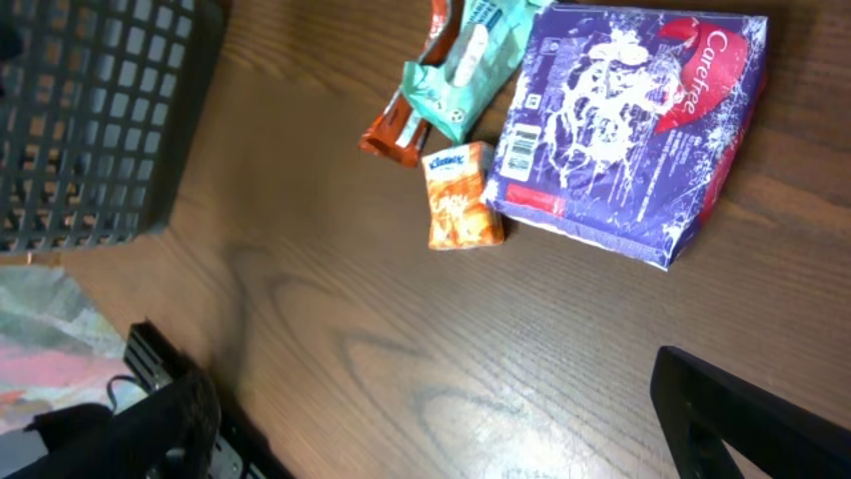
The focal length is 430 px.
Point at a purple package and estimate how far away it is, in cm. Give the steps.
Pixel: (640, 84)
Edges: (518, 84), (735, 149)
Size in the image = sqrt((735 - 518)^2 + (149 - 84)^2) = 227 px
True size ≈ 11.9 cm
Depth = focal length * true size / size in the image = 430 * 11.9 / 227 = 22.5 cm
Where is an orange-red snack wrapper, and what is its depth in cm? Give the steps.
Pixel: (466, 221)
Edges: (455, 147), (467, 248)
Size in the image = sqrt((467 - 455)^2 + (248 - 147)^2) = 102 px
True size ≈ 7.3 cm
Depth = focal length * true size / size in the image = 430 * 7.3 / 102 = 30.8 cm
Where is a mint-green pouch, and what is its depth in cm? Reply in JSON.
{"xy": [450, 91], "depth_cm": 30.6}
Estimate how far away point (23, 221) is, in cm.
45.6
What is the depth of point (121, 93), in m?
0.47
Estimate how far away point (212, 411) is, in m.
0.10
